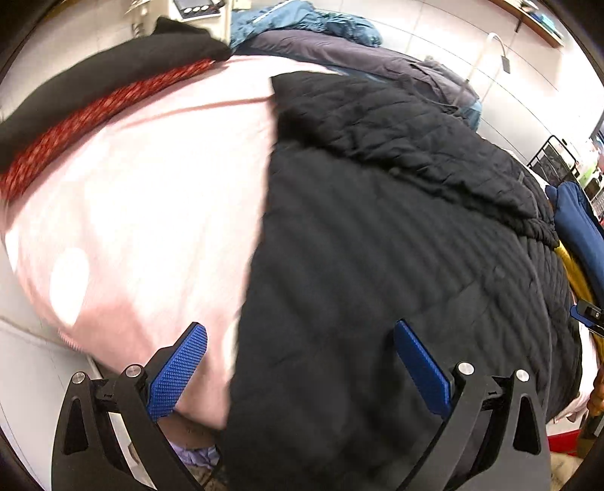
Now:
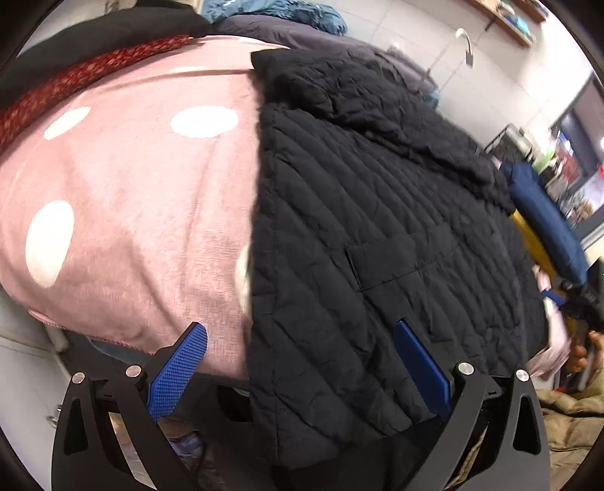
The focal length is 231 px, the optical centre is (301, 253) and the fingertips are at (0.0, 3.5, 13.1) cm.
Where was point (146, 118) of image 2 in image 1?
[158, 161]
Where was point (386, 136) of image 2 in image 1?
[415, 171]
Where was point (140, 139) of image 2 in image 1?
[149, 187]
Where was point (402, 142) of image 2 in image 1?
[433, 178]
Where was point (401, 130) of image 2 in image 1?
[432, 162]
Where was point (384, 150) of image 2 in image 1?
[411, 190]
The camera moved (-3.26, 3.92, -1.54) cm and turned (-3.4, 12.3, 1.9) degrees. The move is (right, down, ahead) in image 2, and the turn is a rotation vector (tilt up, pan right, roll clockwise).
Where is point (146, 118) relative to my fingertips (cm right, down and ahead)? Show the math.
Match in image 1: (158, 161)
Lens distortion: too large to triangulate
Depth by eye ≈ 16.8 cm
Right of the camera ≈ -16.2 cm
Down from the camera ≈ -14.1 cm
From the fingertips = (right, down, depth) - fingertips = (-16.2, -14.1, 16.8) - (0.0, 3.5, 13.1) = (-16.2, -17.6, 3.7) cm
Between the fingers? no
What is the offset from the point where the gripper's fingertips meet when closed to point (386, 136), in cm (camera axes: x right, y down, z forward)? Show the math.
Match in image 1: (415, 171)
Lens distortion: large, but it mostly cancels out here
With the camera's turn undone = (415, 171) rotated by (3.4, -12.3, -1.9) degrees = (357, 159)
Shift in x = 357 - 386 = -29 px
Pixels from centre = 357 - 301 = 56 px
Depth = (focal length × move right - pixels from centre × move ahead) / shift = (231 × (-3.26) - 56 × (-1.54)) / (-29) = (-753.06 - (-86.24)) / (-29) = -666.82 / (-29) = 23.0 cm
Right of the camera ≈ 9.9 cm
Down from the camera ≈ -13.6 cm
From the fingertips = (right, down, depth) - fingertips = (9.9, -13.6, 23.0) - (0.0, 3.5, 13.1) = (9.9, -17.1, 9.9) cm
Between the fingers? no
